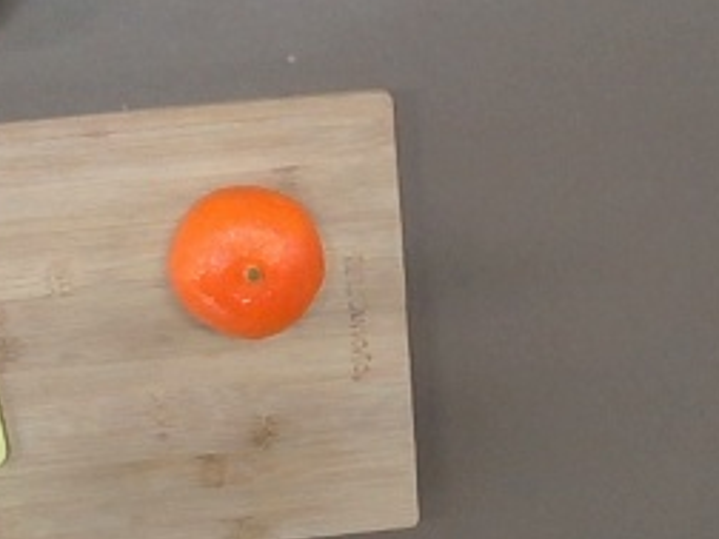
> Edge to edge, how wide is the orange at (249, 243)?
7.3 cm
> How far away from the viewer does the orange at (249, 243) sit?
51.9 cm
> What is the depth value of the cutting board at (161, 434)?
59.0 cm
